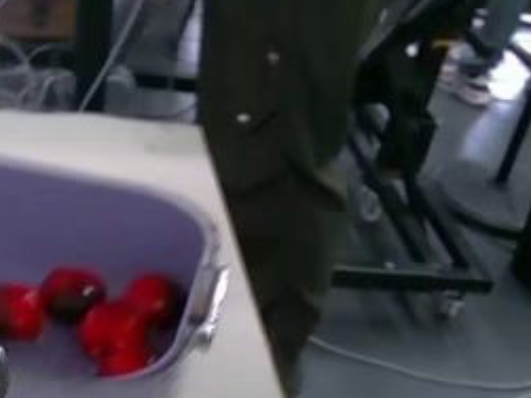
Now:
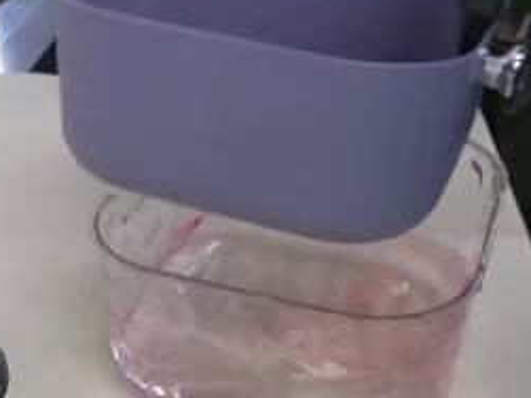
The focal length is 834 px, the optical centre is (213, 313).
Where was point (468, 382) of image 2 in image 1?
out of view
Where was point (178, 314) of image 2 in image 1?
out of view
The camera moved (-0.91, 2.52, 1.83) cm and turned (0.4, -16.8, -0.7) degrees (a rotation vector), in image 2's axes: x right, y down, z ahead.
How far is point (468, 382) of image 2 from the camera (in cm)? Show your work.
In image 1: out of view, so can't triangulate
Estimated depth ≈ 35.8 cm
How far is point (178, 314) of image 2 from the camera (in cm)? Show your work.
In image 1: out of view, so can't triangulate
Estimated depth ≈ 31.7 cm
